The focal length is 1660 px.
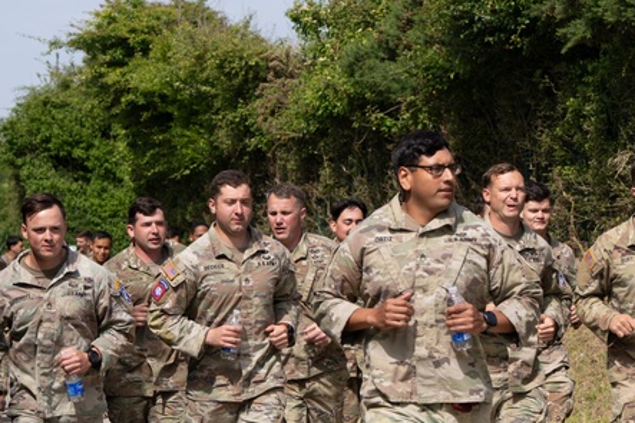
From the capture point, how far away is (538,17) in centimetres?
1922

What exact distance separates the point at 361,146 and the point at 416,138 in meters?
20.0

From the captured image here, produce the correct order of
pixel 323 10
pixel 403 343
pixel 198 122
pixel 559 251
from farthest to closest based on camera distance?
pixel 198 122 → pixel 323 10 → pixel 559 251 → pixel 403 343

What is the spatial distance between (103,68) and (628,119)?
26358mm

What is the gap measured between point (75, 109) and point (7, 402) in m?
43.0

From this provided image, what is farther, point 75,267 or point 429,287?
point 75,267

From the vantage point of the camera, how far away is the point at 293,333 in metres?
10.1

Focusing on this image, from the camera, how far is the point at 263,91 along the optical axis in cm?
3302

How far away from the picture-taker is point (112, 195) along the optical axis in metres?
48.8

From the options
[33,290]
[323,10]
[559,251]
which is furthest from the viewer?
[323,10]

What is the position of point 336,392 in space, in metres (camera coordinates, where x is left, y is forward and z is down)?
(-0.13, 12.00, 1.31)

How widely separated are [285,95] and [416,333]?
80.6 feet

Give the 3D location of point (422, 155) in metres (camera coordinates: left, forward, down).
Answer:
(-0.50, 7.93, -0.27)

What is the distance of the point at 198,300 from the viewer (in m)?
10.3

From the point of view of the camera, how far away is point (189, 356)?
33.0 ft

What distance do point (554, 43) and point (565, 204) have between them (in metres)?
1.92

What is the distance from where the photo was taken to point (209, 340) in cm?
969

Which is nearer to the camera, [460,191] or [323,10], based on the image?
[460,191]

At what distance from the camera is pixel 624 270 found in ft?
34.0

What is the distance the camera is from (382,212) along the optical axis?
8087mm

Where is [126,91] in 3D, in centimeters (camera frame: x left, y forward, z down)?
(452, 4003, -286)

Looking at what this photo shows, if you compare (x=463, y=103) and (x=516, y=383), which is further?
(x=463, y=103)

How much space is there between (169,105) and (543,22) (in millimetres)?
19668
